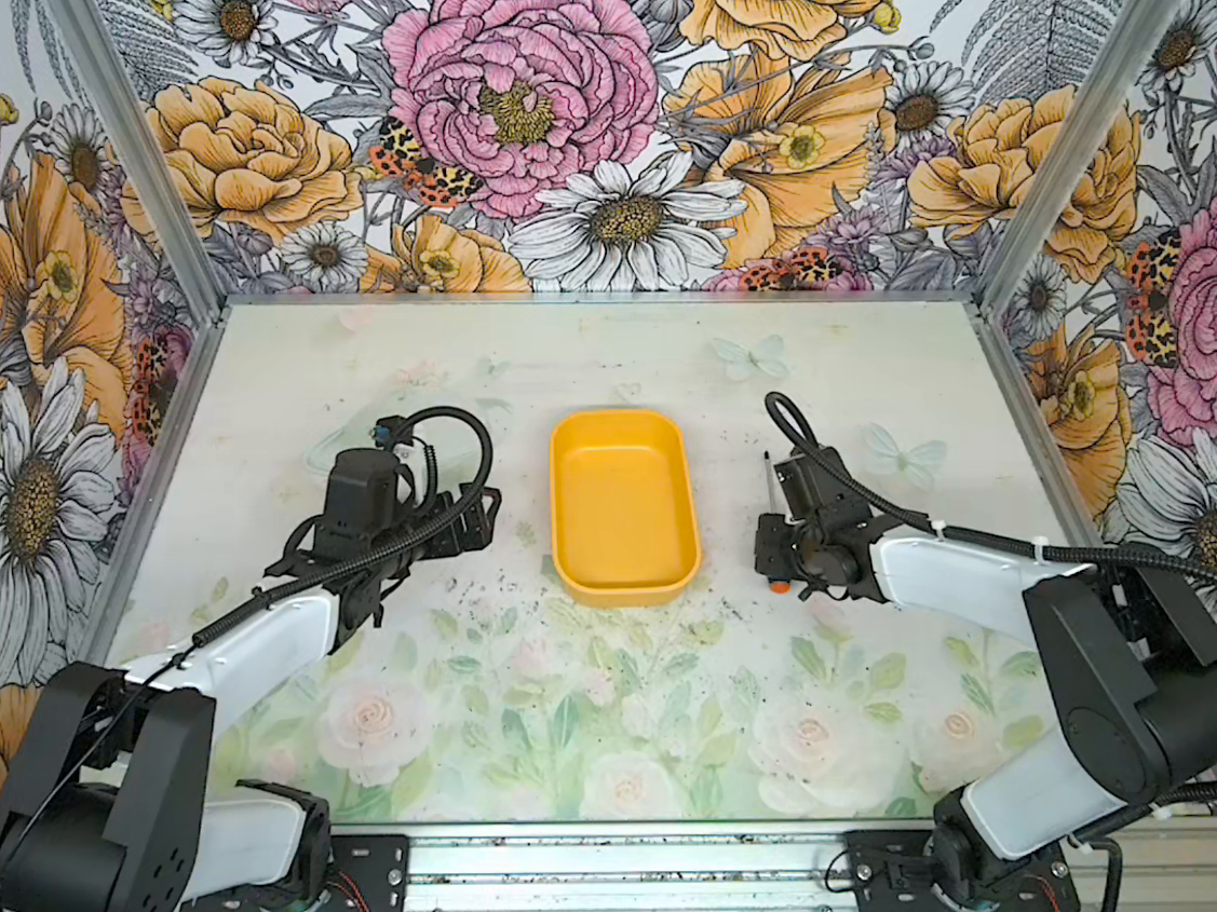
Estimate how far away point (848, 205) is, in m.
1.159
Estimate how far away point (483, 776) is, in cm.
81.6
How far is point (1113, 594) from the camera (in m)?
0.521
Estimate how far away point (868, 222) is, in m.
1.185
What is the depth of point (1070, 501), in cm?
107.2
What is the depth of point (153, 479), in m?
1.095
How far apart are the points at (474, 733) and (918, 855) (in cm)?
43.5
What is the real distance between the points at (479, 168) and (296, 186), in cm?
25.5
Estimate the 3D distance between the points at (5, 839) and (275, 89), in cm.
84.4
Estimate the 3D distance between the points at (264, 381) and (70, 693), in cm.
70.8
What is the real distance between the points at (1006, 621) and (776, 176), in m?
0.714
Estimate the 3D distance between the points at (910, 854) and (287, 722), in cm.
62.0
